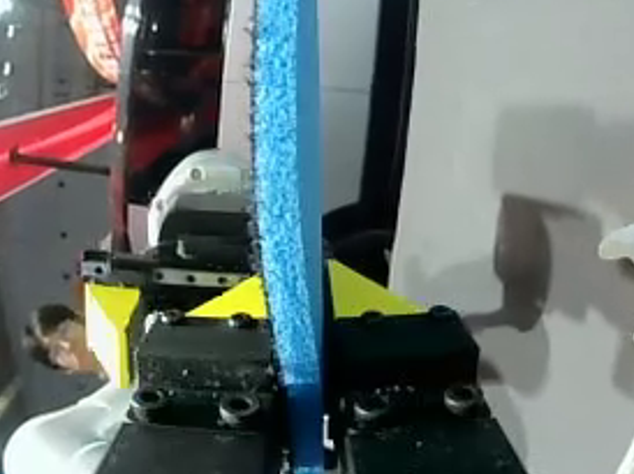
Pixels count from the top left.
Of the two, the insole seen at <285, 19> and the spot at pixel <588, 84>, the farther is the spot at pixel <588, 84>.
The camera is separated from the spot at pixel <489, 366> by 0.577 metres.
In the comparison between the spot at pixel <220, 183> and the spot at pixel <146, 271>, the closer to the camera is the spot at pixel <146, 271>.
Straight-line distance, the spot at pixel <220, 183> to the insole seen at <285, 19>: 0.271 metres.
